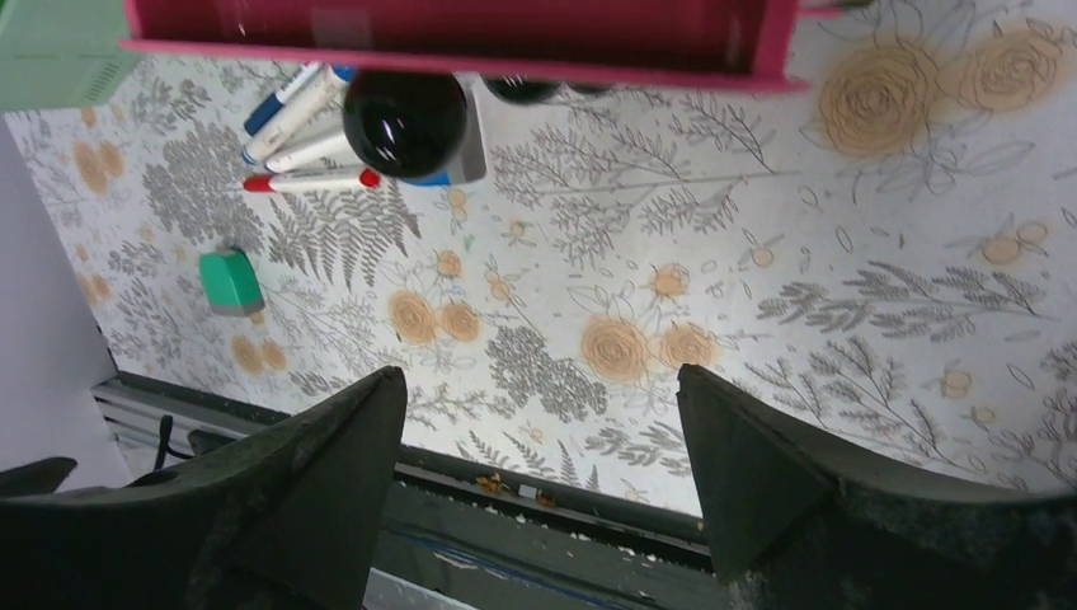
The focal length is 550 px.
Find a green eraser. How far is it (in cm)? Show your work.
Location: (230, 282)
Edge pixels: (219, 250), (241, 315)
Size in the image = √((241 − 219)² + (315 − 250)²) = 69 px
Real size ≈ 5.3 cm
Distance = focal length × real size ÷ size in the image = 550 × 5.3 ÷ 69 = 42.2 cm
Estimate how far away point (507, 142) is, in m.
0.295
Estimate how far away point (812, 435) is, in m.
0.094
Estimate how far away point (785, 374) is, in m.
0.276
